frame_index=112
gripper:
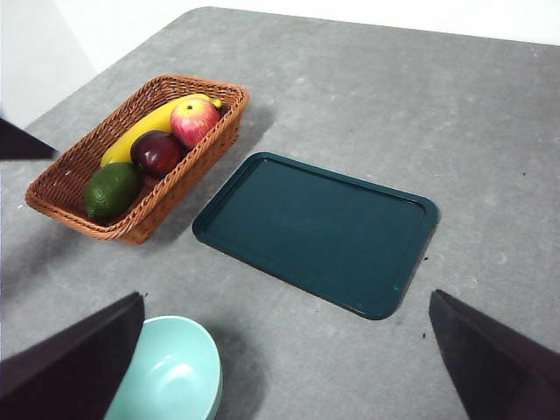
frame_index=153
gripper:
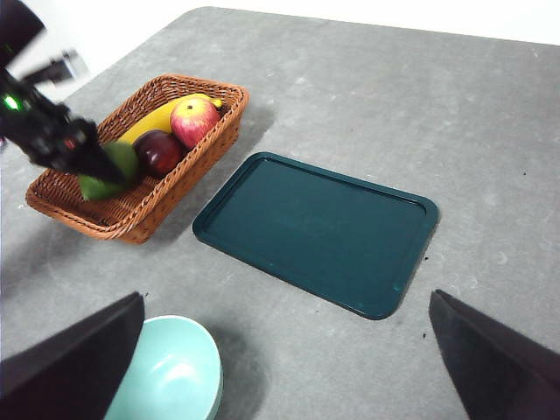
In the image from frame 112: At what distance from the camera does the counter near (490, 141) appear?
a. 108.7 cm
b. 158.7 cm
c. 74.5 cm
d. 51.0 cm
d.
